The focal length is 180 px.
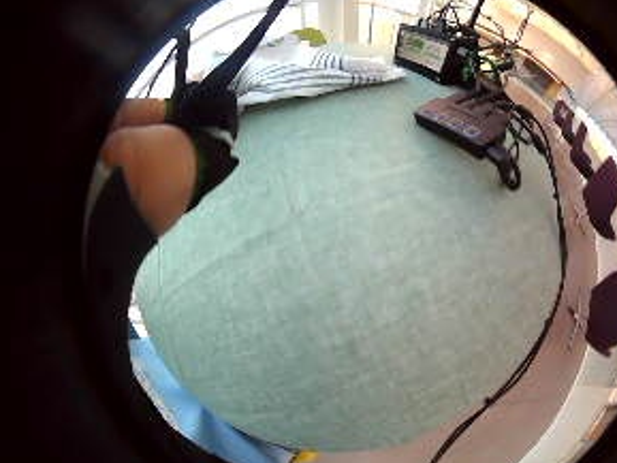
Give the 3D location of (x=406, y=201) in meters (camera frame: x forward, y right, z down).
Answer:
(0.112, 0.070, -0.023)

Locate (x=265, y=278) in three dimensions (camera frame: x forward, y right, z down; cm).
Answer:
(12.1, -3.1, 3.2)

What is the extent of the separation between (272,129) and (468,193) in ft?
0.72

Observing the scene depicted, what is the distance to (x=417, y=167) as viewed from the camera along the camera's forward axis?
0.12m

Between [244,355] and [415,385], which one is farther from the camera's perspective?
[244,355]

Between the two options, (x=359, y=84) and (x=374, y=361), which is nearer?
(x=374, y=361)

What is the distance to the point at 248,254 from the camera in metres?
0.13

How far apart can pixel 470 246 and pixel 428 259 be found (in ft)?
0.13

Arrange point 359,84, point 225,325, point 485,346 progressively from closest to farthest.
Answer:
point 485,346
point 225,325
point 359,84

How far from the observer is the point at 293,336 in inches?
3.99

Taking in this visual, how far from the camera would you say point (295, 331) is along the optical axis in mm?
102

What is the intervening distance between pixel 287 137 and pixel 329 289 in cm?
15.8

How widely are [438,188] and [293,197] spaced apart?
11.8 centimetres

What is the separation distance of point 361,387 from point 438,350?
55 millimetres

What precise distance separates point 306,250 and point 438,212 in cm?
10.1

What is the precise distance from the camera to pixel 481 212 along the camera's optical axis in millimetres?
92

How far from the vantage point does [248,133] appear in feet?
0.67

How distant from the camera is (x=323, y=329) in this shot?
98mm

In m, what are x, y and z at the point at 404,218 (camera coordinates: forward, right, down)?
(0.108, 0.066, -0.009)

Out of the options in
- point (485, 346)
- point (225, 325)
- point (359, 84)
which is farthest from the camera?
point (359, 84)

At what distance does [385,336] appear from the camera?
8.6cm

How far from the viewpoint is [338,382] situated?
0.08 meters

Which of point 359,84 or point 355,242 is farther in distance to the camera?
point 359,84
